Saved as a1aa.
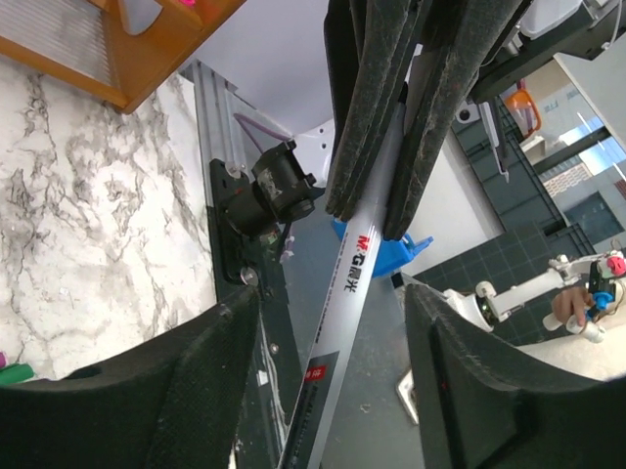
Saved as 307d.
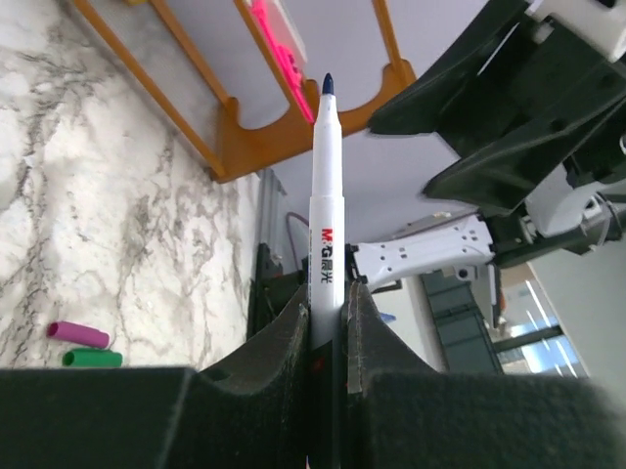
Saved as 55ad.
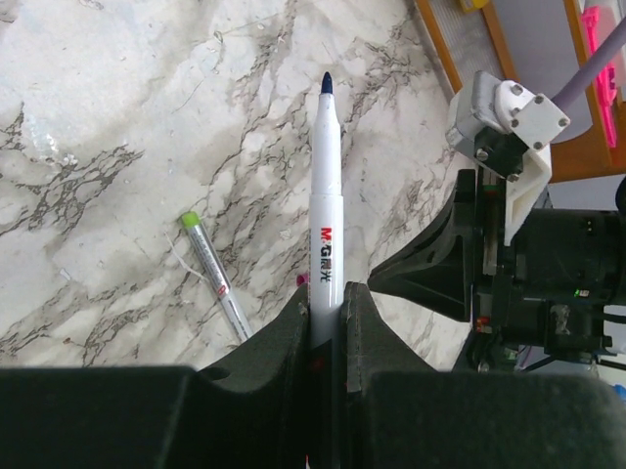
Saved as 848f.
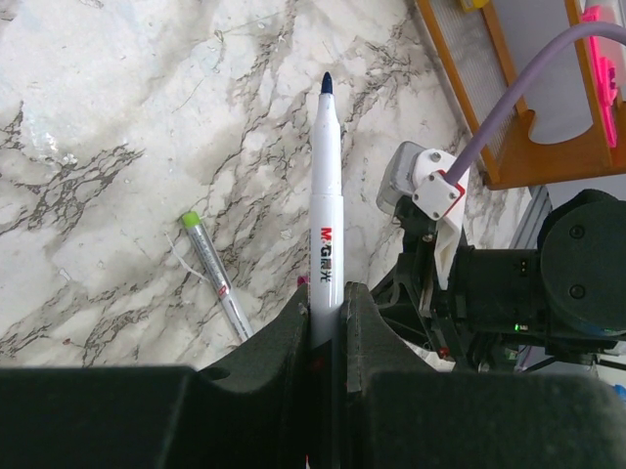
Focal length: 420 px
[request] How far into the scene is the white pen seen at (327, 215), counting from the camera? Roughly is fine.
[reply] It's roughly 12 centimeters from the lens.
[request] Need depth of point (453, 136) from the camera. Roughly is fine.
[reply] Roughly 52 centimeters from the viewpoint.
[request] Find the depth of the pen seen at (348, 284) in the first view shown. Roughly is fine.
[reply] Roughly 11 centimeters.
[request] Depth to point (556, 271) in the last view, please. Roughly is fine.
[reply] I'd estimate 18 centimeters.
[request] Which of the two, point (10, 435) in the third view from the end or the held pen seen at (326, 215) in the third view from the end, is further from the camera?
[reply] The held pen seen at (326, 215) in the third view from the end is further away.
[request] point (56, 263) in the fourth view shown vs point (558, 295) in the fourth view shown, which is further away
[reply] That would be point (56, 263) in the fourth view shown.
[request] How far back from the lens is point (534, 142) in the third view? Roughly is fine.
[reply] 17 centimeters from the camera.
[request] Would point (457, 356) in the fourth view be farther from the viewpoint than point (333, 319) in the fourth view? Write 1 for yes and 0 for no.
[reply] 1
